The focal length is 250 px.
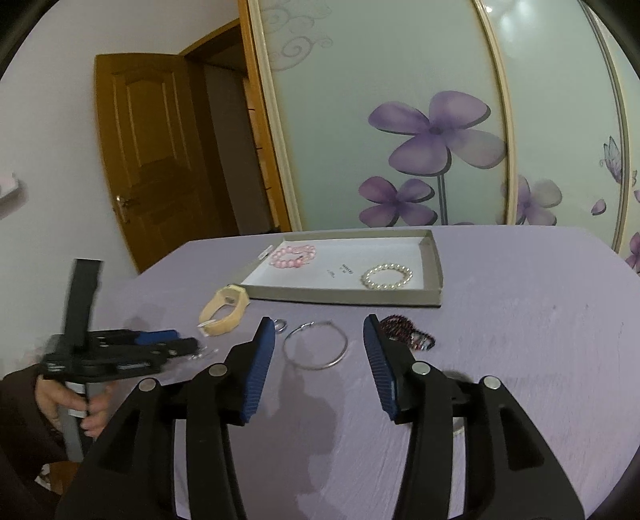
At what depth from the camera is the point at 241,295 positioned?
0.324 m

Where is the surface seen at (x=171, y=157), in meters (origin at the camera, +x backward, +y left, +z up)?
(-1.346, 1.003, 0.693)

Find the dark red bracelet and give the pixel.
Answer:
(408, 332)

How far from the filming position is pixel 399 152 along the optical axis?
728mm

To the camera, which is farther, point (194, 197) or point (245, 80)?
point (245, 80)

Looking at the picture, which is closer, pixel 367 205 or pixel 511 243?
pixel 511 243

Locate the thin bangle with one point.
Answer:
(316,346)

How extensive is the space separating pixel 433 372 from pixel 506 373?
174mm

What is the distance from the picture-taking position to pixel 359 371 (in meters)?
0.214

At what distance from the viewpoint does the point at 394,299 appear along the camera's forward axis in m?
0.280

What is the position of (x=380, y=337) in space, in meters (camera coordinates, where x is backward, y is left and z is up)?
(-0.098, -0.025, -0.033)

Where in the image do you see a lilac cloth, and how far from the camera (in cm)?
[520, 340], 18.5 cm

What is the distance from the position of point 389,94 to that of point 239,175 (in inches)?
74.30

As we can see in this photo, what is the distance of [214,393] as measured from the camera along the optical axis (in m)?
0.064

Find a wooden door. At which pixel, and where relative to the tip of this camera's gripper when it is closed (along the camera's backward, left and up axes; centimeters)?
(152, 160), offset (-107.4, 105.8, 66.1)

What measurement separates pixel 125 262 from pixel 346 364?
1.490 metres

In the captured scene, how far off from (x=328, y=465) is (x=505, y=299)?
27.3cm

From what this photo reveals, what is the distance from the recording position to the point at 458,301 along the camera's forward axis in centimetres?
26.9

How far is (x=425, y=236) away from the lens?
1.356 feet

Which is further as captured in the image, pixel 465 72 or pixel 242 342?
pixel 465 72

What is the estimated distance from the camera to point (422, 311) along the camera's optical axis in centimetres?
27.0
